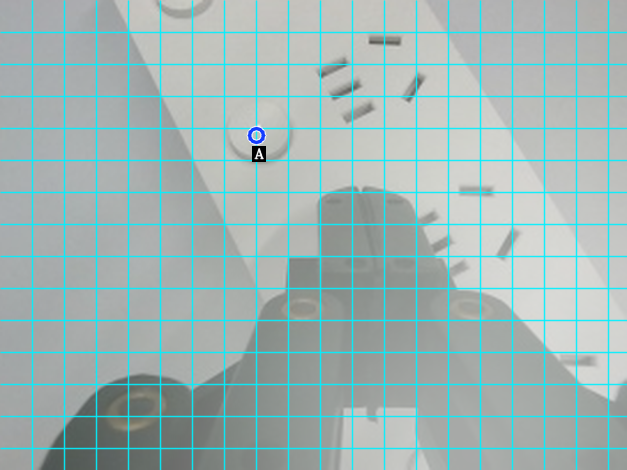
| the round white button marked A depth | 11 cm |
